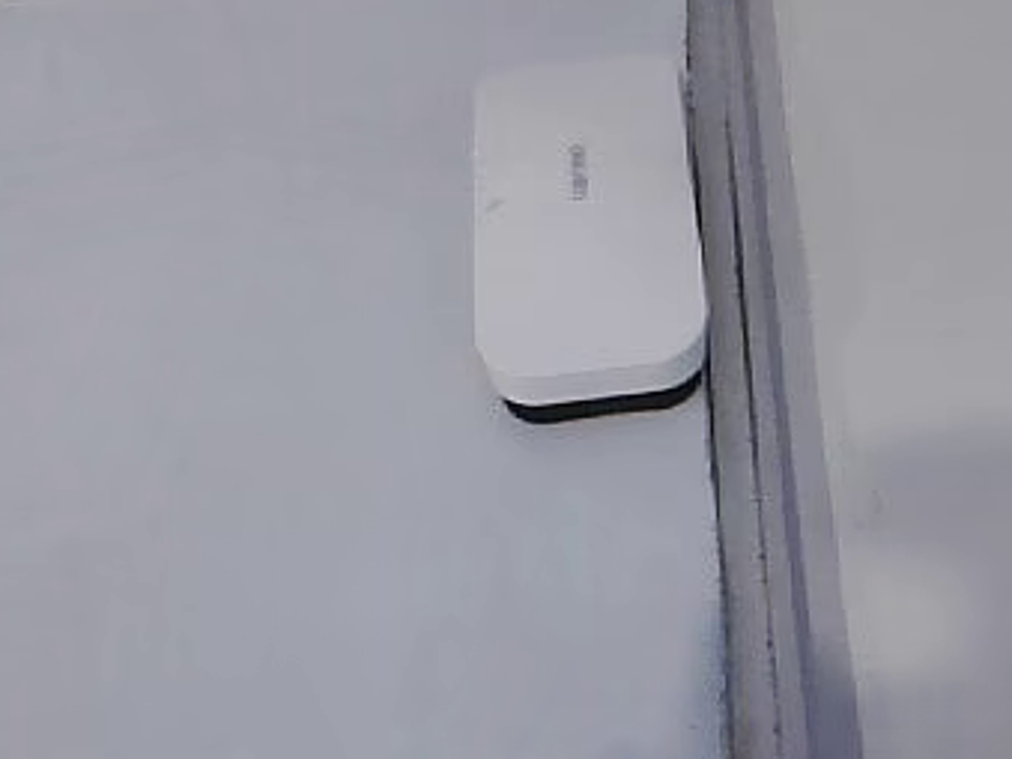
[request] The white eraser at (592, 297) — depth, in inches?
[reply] Roughly 15.3 in from the viewpoint.
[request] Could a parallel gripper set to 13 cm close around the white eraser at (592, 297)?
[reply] Yes.
